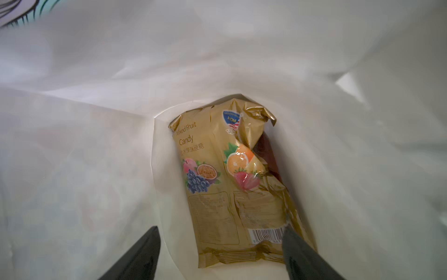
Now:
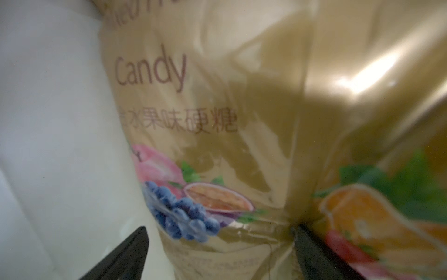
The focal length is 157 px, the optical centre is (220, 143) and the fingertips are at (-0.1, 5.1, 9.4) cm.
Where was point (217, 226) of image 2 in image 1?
[209, 183]
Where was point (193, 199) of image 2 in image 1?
[200, 175]
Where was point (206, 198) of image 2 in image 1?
[204, 173]
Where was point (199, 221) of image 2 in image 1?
[203, 181]
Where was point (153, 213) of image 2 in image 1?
[187, 185]
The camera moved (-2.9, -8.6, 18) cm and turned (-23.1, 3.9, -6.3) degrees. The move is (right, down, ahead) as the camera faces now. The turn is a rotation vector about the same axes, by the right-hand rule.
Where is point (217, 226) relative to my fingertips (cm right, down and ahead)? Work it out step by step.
In image 1: (209, 183)
Lens distortion: small
With the camera's turn undone = (209, 183) rotated by (23.1, -3.9, 6.3) degrees = (198, 117)
Shift in y = 117 - 226 = -109 px
Pixels from centre = 117 - 143 = -26 px
Depth = (focal length * move down - pixels from centre * move ahead) / shift = (157 * (-8.6) - (-26) * 18) / (-109) = (-1350.2 - (-468)) / (-109) = -882.2 / (-109) = 8.1 cm
Right of the camera: about -0.1 cm
Down from the camera: about 4.0 cm
From the fingertips = (right, down, depth) - fingertips = (-0.1, 4.0, 8.1) - (-0.1, 5.1, 9.4) = (0.0, -1.1, -1.3) cm
Between the fingers? maybe
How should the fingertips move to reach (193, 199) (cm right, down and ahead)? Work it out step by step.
In image 1: (200, 175)
Lens distortion: small
With the camera's turn undone = (200, 175) rotated by (23.1, -3.9, 6.3) degrees = (189, 108)
Shift in y = 108 - 199 = -91 px
Pixels from centre = 108 - 143 = -35 px
Depth = (focal length * move down - pixels from centre * move ahead) / shift = (157 * (-8.6) - (-35) * 18) / (-91) = (-1350.2 - (-630)) / (-91) = -720.2 / (-91) = 7.9 cm
Right of the camera: about -1.4 cm
Down from the camera: about 2.6 cm
From the fingertips = (right, down, depth) - fingertips = (-1.4, 2.6, 7.9) - (-0.1, 5.1, 9.4) = (-1.3, -2.5, -1.5) cm
Between the fingers? no
